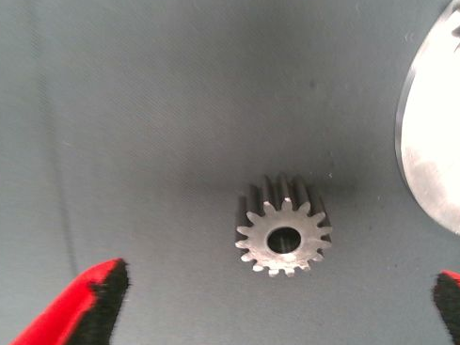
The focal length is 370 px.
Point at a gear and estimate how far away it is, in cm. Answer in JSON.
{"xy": [284, 227], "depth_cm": 15.8}
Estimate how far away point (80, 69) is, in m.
0.144
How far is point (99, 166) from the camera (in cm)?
16.4
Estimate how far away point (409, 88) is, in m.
0.144
